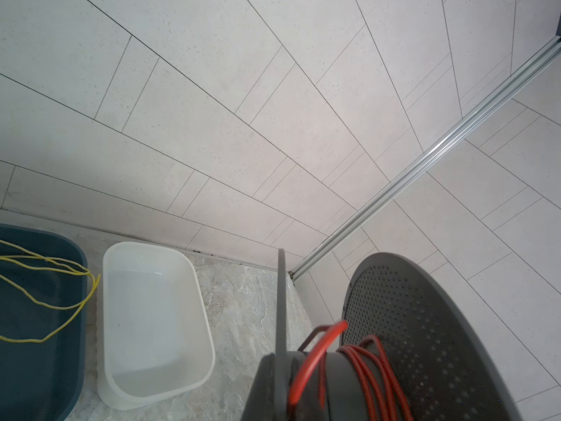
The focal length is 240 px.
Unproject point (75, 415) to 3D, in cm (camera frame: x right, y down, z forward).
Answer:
(-25.4, 23.6, 28.1)

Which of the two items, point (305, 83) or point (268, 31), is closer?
point (268, 31)

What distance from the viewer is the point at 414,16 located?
47.1cm

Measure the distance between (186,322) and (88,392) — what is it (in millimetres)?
167

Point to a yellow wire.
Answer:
(30, 340)

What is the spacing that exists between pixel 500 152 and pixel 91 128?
932 millimetres

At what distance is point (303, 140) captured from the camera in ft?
1.84

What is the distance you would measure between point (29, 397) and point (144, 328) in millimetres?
156

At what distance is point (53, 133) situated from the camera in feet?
1.20

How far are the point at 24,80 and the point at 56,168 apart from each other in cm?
12.6

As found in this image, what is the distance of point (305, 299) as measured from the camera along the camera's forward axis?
907 mm

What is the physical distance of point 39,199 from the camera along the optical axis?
1.360 feet

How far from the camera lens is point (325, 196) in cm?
72.8

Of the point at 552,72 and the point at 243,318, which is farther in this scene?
the point at 552,72

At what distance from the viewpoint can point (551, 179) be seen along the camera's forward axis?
1.973 ft

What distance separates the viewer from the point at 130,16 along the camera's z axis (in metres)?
0.32

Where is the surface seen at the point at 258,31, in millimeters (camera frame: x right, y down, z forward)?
(-35, -253, 389)

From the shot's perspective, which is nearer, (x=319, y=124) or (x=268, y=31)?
(x=268, y=31)
